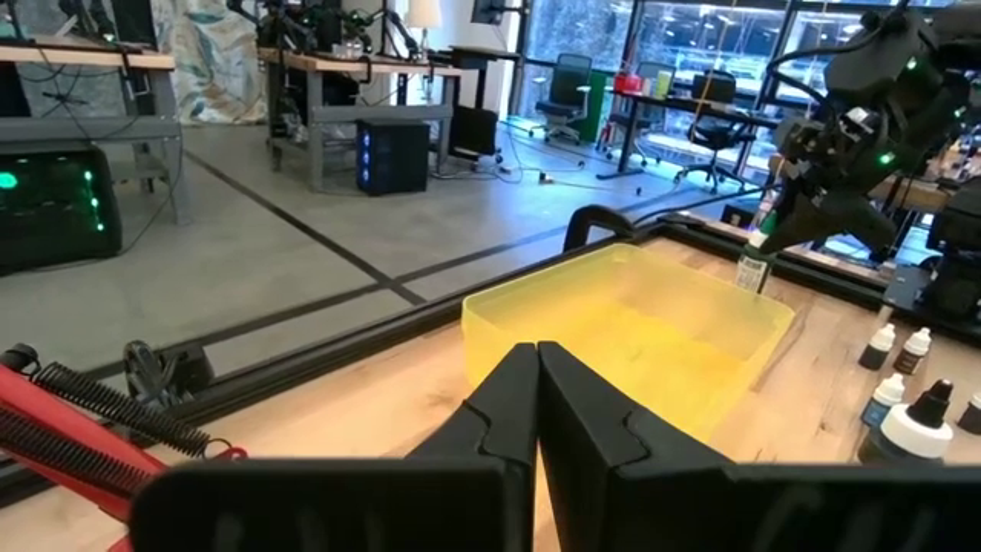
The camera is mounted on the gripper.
<question>The gripper stays where it is. In which sideways direction in the picture should the yellow tray at x=676, y=335 be moved to line up with it?
a. left
b. right</question>
<answer>a. left</answer>
<question>Please indicate whether the gripper jaws are to the right or left of the white cap at x=891, y=388 in the image.
a. left
b. right</question>
<answer>a. left</answer>
<question>Is advancing the gripper 100 millimeters enough to take its fingertips past the white cap at x=891, y=388?
a. No
b. Yes</question>
<answer>a. No</answer>
